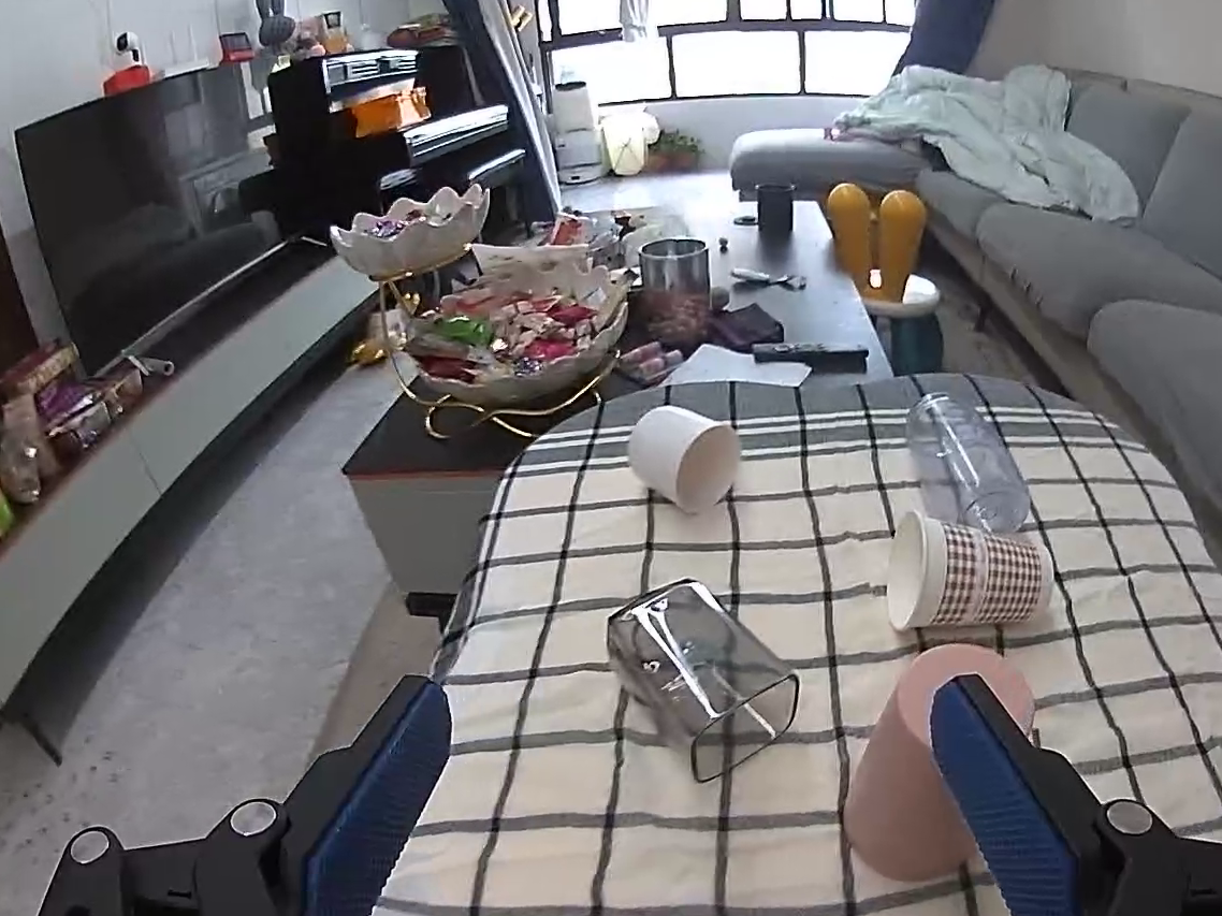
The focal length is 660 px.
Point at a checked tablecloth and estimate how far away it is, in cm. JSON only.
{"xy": [656, 914], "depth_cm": 26.5}
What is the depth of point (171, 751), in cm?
84.6
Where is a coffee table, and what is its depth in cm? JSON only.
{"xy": [832, 306], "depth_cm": 103.1}
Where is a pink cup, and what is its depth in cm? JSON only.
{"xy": [914, 764], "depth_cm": 23.0}
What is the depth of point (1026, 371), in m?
1.649
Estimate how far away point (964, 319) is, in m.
1.930
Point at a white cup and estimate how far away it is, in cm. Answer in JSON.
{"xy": [685, 455], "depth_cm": 45.7}
